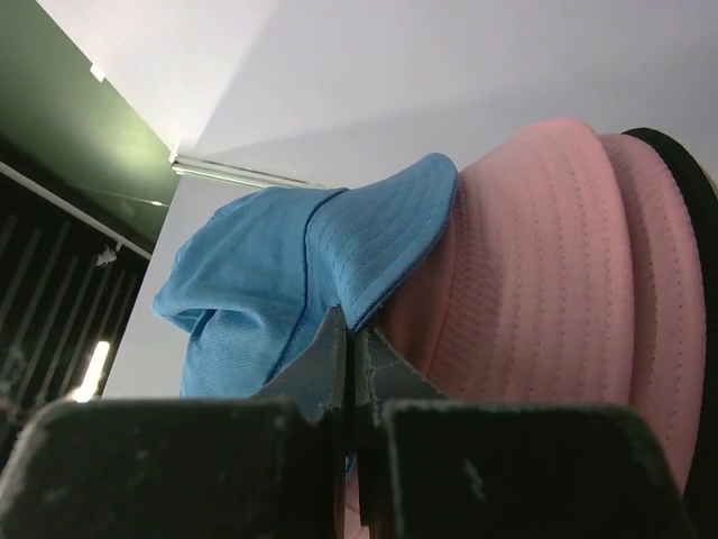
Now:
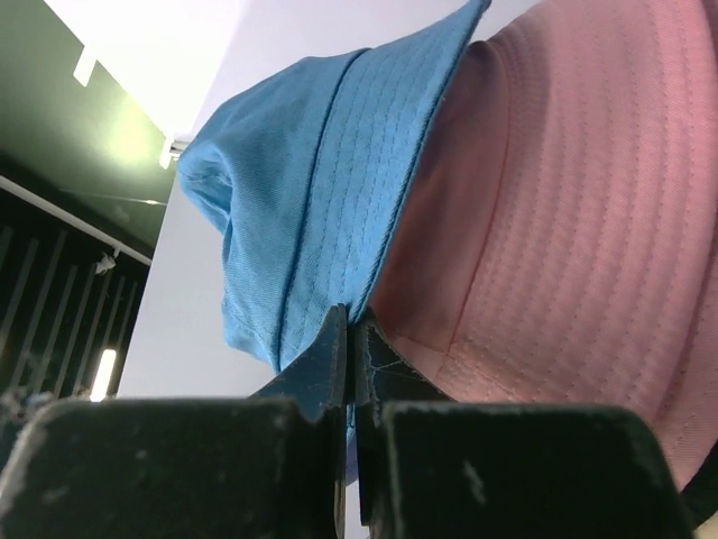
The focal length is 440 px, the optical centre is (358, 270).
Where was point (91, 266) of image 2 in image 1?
[92, 258]
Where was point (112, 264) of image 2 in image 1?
[113, 257]
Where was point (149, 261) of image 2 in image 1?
[149, 256]
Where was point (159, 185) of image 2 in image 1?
[163, 189]
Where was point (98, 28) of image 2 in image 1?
[105, 54]
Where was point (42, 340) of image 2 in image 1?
[36, 330]
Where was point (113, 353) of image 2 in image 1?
[107, 345]
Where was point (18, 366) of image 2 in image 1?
[8, 358]
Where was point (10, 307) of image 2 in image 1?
[8, 295]
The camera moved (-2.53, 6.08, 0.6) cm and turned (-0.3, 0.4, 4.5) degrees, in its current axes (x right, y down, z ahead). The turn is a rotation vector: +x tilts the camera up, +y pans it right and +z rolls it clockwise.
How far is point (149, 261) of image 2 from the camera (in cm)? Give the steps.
In image 1: (149, 256)
Lens distortion: small
Corrected for the turn = (149, 256) rotated by (0.3, -0.4, -4.5) degrees = (145, 270)
Parallax in y = 270 - 261 = 9 px, too small to triangulate
Depth by eye: about 267.8 cm
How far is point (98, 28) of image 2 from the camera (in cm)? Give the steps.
In image 1: (105, 54)
Lens distortion: small
Corrected for the turn = (105, 54) rotated by (0.3, -0.4, -4.5) degrees = (84, 71)
Parallax in y = 71 - 28 = 43 px
Pixels from centre = 71 - 270 = -199 px
Depth = (focal length * move down - pixels from centre * move ahead) / parallax = (440 * 6.08 - (-199) * 0.6) / 43 = (2675.2 - (-119.4)) / 43 = 2794.6 / 43 = 65.0 cm
